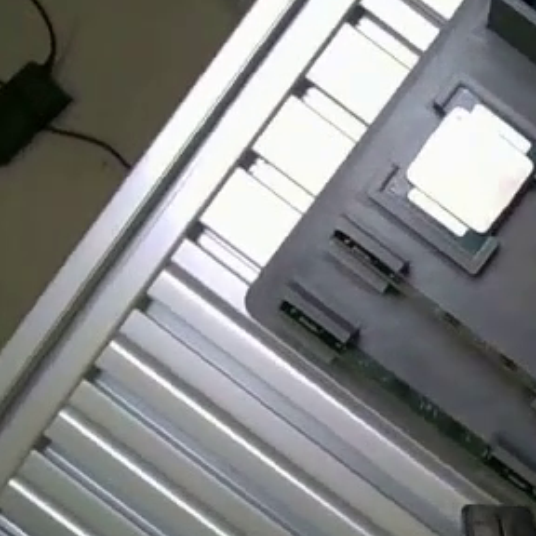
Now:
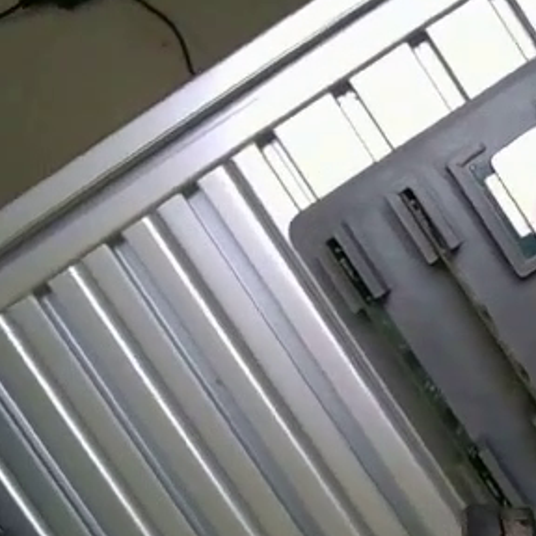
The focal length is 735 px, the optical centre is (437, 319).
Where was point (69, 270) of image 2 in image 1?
[60, 415]
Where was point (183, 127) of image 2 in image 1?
[119, 244]
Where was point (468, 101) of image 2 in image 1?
[368, 127]
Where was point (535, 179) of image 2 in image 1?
[454, 179]
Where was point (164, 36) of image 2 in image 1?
[101, 156]
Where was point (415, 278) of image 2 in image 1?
[377, 309]
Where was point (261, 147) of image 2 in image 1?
[195, 240]
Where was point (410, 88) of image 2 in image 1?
[311, 135]
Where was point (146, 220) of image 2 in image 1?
[113, 344]
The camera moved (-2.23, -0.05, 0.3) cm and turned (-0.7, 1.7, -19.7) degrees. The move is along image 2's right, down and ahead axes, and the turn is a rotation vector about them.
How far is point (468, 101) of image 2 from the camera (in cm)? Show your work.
Match in image 1: (368, 127)
Lens distortion: small
Corrected for the turn = (368, 127) rotated by (0.7, -1.7, 19.7) degrees = (417, 101)
Disparity in x = 417 - 468 = -51 px
Pixels from centre = 417 - 437 = -20 px
Depth = (focal length * move right - pixels from centre * move ahead) / disparity = (735 * (-2.23) - (-20) * 0.3) / (-51) = (-1639.05 - (-6)) / (-51) = -1633.05 / (-51) = 32.0 cm
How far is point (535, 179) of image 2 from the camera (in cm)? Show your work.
Match in image 1: (454, 179)
Lens distortion: small
Corrected for the turn = (454, 179) rotated by (0.7, -1.7, 19.7) degrees = (480, 180)
Disparity in x = 480 - 535 = -55 px
Pixels from centre = 480 - 437 = 43 px
Depth = (focal length * move right - pixels from centre * move ahead) / disparity = (735 * (-2.23) - 43 * 0.3) / (-55) = (-1639.05 - 12.9) / (-55) = -1651.95 / (-55) = 30.0 cm
